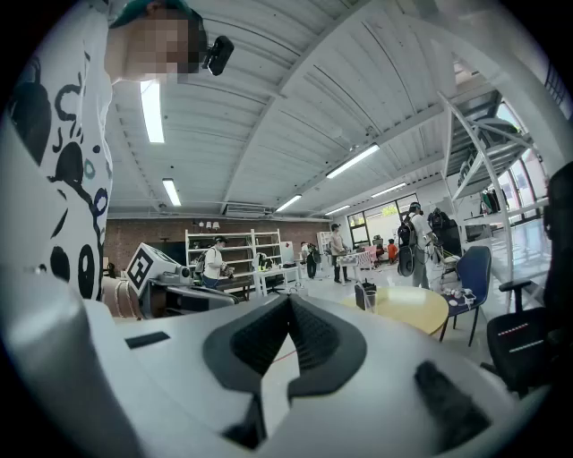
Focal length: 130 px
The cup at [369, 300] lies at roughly 1.7 feet from the camera.
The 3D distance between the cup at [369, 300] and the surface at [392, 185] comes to 17.0 feet.
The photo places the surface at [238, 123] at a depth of 5.4 feet.
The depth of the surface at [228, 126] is 5.4 feet.
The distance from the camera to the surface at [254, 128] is 5.5 feet.
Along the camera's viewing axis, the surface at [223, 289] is 7.5 feet out.
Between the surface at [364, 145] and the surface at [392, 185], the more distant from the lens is the surface at [392, 185].
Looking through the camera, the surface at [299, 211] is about 17.9 feet away.
